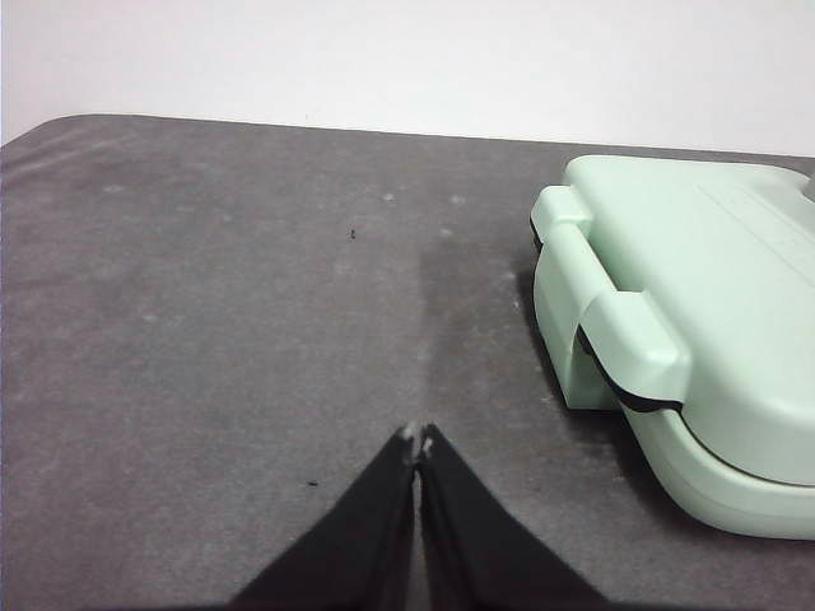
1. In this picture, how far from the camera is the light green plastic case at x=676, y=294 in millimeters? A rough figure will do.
244 millimeters.
